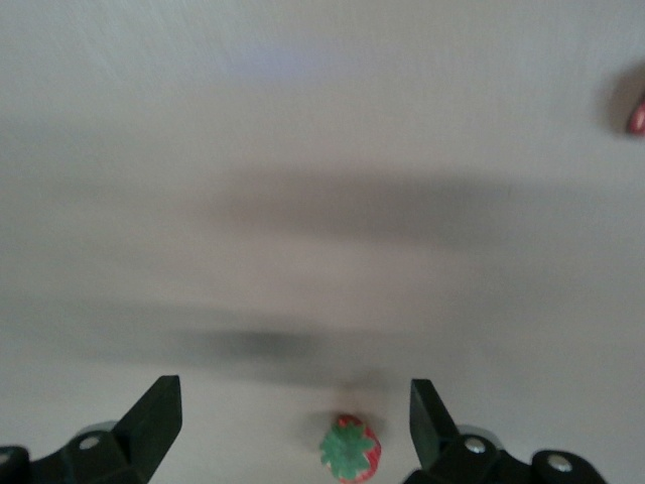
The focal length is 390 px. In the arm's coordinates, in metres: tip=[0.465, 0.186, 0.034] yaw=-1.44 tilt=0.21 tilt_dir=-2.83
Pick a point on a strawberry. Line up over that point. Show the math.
Strawberry: pixel (350, 448)
Where the gripper would land: (300, 334)
Error right in the picture ≈ 0.025 m
Error up in the picture ≈ -0.058 m
Picture right, in the arm's axes = (cos(yaw), sin(yaw)) = (cos(-1.44), sin(-1.44)) = (0.130, -0.991)
Picture up, in the arm's axes = (-sin(yaw), cos(yaw)) = (0.991, 0.130)
Move = error right · picture right + error up · picture up = 0.025 · (0.130, -0.991) + (-0.058) · (0.991, 0.130) = (-0.054, -0.032) m
New position = tip + move = (0.465, 0.186) + (-0.054, -0.032) = (0.411, 0.154) m
Distance to move = √((-0.054)² + (-0.032)²) = 0.063 m
Lined up before the move (within 0.02 m)? 0.063 ≥ 0.02, so no
